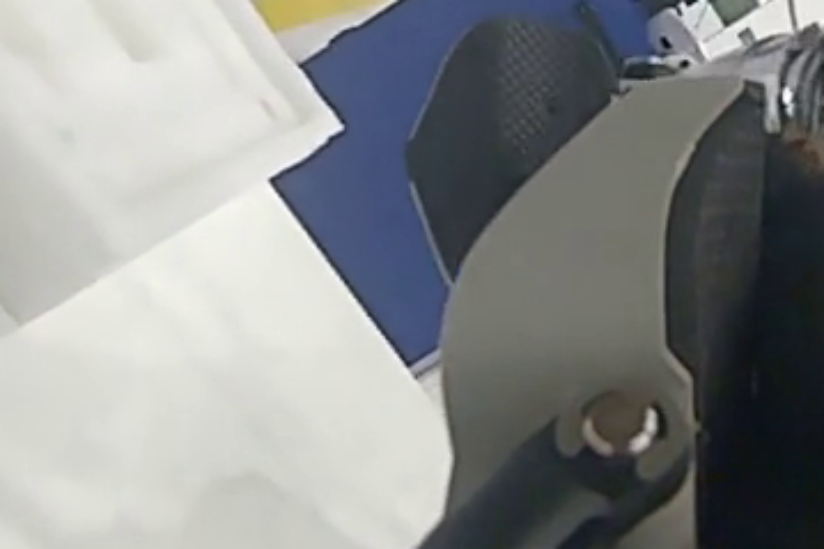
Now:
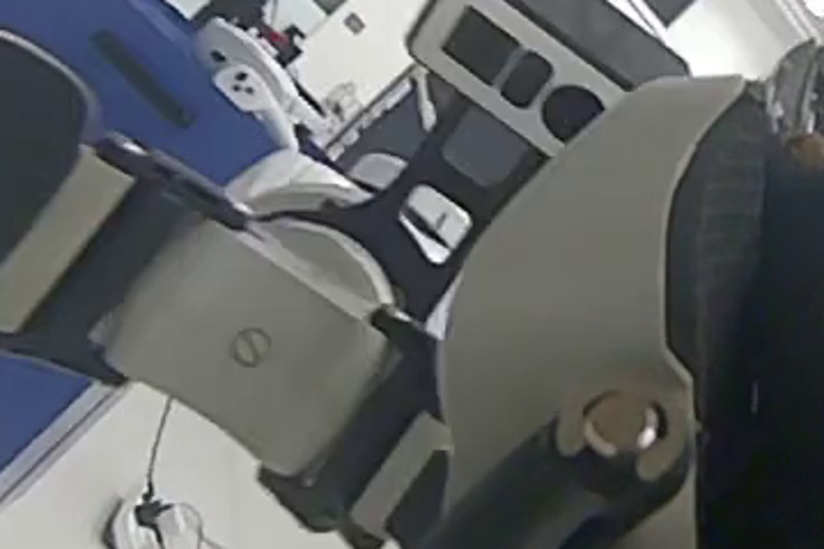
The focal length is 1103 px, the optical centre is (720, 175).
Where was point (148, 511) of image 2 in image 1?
hidden
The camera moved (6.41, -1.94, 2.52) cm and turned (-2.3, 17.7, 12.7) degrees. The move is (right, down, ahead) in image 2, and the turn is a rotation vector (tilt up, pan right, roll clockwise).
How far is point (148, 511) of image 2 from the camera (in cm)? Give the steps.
Match in image 1: hidden, so can't triangulate
Estimated depth ≈ 207.3 cm
